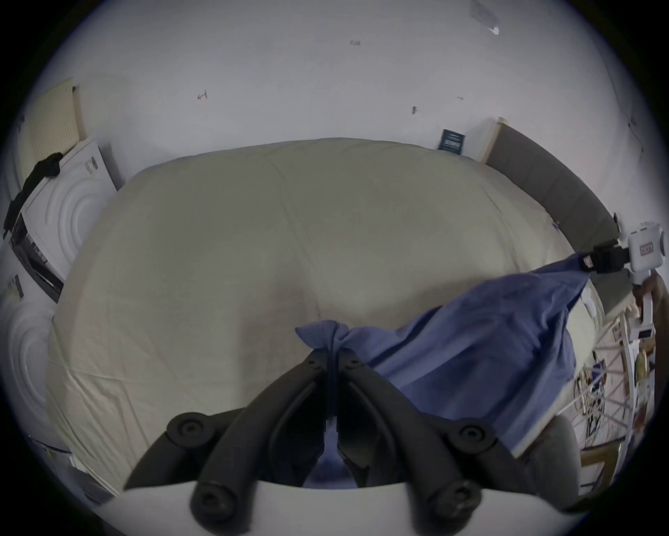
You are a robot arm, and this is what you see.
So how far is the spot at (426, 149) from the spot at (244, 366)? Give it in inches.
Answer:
43.1 in.
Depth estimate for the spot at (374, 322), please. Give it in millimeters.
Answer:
267 mm.
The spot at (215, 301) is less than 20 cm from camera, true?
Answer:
No.
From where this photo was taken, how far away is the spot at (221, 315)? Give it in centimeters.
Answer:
25.1 cm.
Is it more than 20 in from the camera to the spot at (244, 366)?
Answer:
No.
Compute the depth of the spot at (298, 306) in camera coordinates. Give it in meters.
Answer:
0.273 m.
